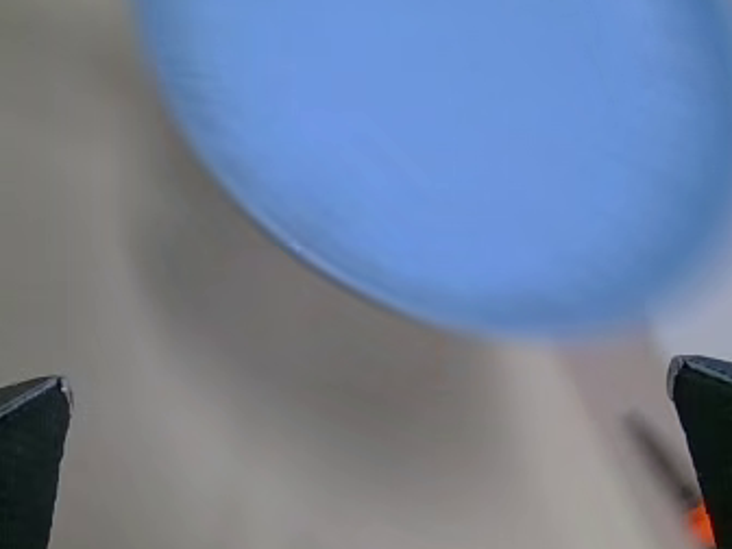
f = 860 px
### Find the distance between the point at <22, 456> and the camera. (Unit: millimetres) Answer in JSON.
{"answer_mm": 83}

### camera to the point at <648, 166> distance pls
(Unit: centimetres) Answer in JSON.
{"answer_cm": 26.4}

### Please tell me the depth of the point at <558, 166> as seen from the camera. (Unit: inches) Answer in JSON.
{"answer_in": 10.0}

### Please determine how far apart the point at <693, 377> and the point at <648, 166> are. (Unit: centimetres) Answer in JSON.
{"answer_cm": 17.5}

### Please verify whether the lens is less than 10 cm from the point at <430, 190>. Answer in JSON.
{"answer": false}

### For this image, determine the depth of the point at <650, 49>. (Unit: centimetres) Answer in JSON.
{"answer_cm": 28.5}

